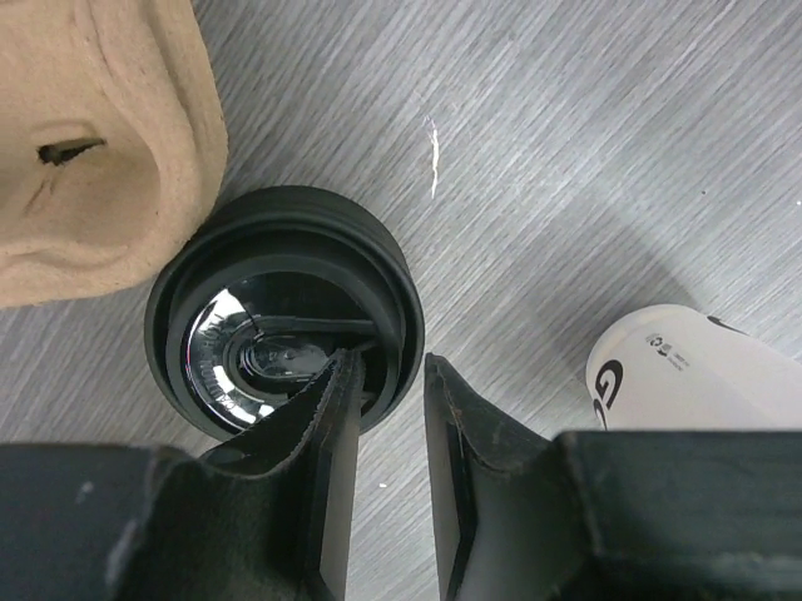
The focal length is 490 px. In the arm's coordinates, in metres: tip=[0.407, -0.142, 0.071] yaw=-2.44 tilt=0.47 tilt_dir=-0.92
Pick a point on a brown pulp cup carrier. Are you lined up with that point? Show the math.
Brown pulp cup carrier: at (113, 128)
Where the gripper would land: (390, 355)
Offset right in the image ≈ -0.081 m
Offset up in the image ≈ 0.066 m
Image right, in the arm's axes = (cos(yaw), sin(yaw)) = (cos(-2.44), sin(-2.44)) = (-0.764, -0.645)
Image up, in the arm's axes = (-sin(yaw), cos(yaw)) = (0.645, -0.764)
Move = offset right · image right + offset up · image up = -0.081 · (-0.764, -0.645) + 0.066 · (0.645, -0.764) = (0.104, 0.002) m
Goal = tip + move = (0.407, -0.142) + (0.104, 0.002) = (0.511, -0.140) m
Distance to move = √(0.104² + 0.002²) = 0.104 m
Lined up (within 0.02 m)? 0.104 ≥ 0.02, so no
